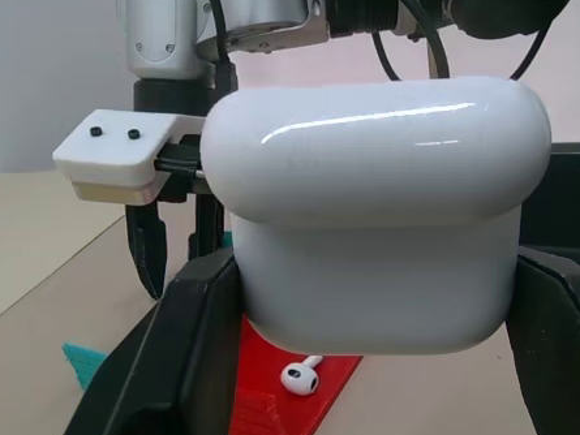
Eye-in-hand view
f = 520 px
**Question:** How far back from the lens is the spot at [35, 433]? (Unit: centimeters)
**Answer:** 26.2 cm

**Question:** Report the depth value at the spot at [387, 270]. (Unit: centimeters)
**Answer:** 8.6 cm

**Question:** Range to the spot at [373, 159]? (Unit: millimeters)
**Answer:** 72 mm

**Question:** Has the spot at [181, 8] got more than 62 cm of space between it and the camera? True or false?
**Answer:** False

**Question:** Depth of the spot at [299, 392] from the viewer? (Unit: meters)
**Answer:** 0.241 m

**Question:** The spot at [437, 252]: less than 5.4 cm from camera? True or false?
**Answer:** False

